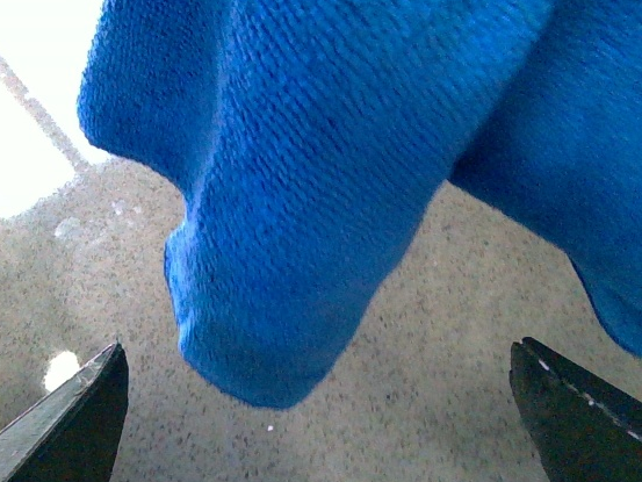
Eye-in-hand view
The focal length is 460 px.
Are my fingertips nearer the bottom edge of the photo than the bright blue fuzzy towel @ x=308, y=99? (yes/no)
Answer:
yes
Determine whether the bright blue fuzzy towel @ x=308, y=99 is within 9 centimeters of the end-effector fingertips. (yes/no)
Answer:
yes
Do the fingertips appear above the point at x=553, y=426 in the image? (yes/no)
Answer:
yes
